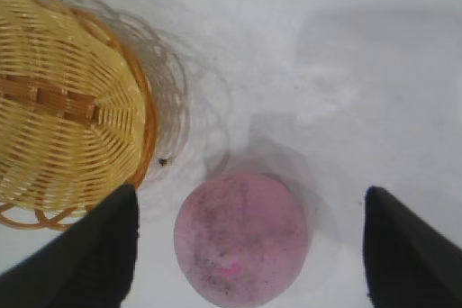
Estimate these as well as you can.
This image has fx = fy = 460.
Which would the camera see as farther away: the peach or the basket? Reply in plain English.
It would be the basket.
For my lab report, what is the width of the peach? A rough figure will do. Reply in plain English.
I'd put it at 6 centimetres.
